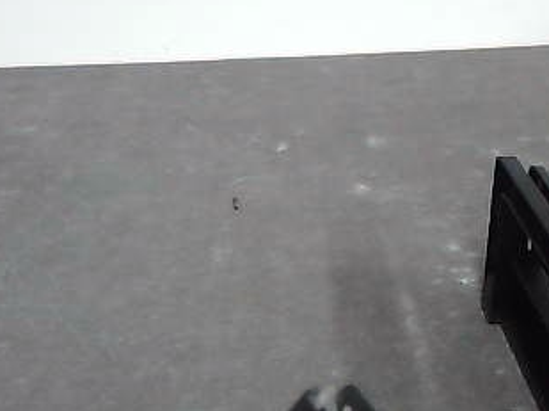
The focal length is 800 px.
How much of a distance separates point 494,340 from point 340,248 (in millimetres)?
106

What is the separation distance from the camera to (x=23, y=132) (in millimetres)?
598

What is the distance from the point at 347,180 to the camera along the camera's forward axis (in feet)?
1.637

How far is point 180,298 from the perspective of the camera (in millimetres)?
393

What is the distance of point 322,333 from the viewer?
14.16 inches

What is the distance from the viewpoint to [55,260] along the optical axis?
1.419ft

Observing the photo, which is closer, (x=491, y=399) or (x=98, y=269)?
(x=491, y=399)

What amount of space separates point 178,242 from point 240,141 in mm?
139

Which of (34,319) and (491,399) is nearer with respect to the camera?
(491,399)

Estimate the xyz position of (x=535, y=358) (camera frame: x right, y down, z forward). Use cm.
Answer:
(10.2, 6.0, 30.8)

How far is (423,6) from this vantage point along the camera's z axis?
2.317 ft

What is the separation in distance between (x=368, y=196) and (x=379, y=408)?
0.185m

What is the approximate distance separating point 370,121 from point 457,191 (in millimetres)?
123

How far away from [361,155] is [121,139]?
17.0 cm

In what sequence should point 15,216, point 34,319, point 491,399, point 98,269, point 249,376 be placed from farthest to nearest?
point 15,216 > point 98,269 > point 34,319 > point 249,376 > point 491,399

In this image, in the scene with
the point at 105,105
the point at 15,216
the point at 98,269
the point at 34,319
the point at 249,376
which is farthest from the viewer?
the point at 105,105

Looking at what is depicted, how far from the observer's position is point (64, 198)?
498 millimetres

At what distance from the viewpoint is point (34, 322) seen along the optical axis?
383 mm

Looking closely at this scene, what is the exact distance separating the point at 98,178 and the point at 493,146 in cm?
25.8

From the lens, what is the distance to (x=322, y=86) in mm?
651

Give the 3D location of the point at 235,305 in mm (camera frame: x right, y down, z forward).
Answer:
(-18, 47, 384)

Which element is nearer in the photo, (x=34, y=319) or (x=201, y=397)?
(x=201, y=397)

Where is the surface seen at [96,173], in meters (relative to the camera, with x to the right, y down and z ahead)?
(-0.113, -0.020, 0.528)
